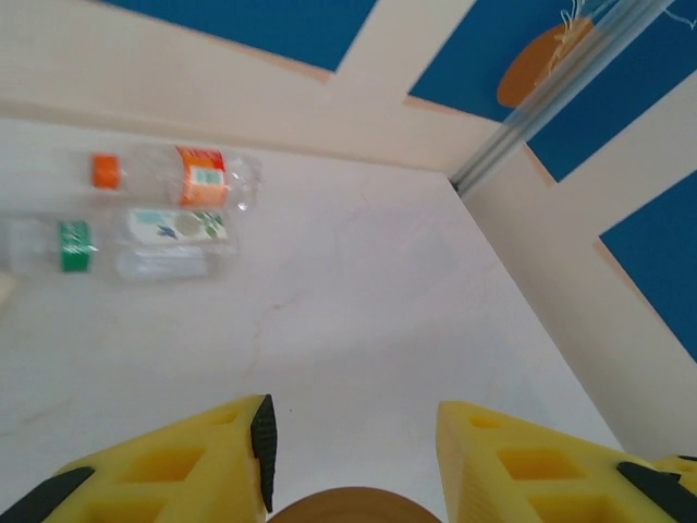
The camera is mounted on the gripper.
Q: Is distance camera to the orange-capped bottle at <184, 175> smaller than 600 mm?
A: Yep
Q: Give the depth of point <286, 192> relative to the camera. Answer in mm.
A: 537 mm
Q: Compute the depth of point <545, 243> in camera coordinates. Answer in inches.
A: 29.1 in
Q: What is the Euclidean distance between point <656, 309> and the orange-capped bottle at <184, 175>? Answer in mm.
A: 657 mm
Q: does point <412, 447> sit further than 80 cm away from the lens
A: Nope
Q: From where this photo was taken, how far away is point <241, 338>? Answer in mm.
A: 387 mm
